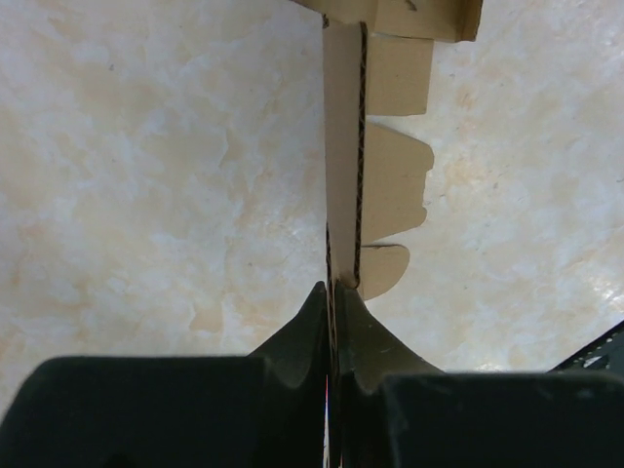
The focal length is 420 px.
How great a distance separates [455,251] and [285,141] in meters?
0.144

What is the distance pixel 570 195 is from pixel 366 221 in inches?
5.45

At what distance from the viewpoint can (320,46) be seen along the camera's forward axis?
0.258 m

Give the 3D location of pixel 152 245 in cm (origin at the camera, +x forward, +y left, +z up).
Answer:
(33.7, 12.4, -0.9)

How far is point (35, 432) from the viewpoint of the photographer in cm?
3.2

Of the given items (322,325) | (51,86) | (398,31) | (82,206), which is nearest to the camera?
(322,325)

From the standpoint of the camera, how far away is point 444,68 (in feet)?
0.827

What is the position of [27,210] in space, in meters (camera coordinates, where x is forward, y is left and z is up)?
(0.340, 0.223, 0.019)

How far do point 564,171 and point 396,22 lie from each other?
14.4 cm

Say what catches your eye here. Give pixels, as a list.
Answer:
- sheet (344, 175)

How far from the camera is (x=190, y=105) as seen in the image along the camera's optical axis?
28.6 cm

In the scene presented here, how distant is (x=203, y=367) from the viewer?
0.113 ft

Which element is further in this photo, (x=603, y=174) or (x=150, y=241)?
(x=150, y=241)

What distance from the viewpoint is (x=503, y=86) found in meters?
0.251

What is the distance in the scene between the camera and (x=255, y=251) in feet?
1.068

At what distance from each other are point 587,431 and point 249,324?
0.340 m

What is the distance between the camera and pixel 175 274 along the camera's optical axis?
34.5 cm

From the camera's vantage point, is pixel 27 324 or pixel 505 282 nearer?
pixel 505 282
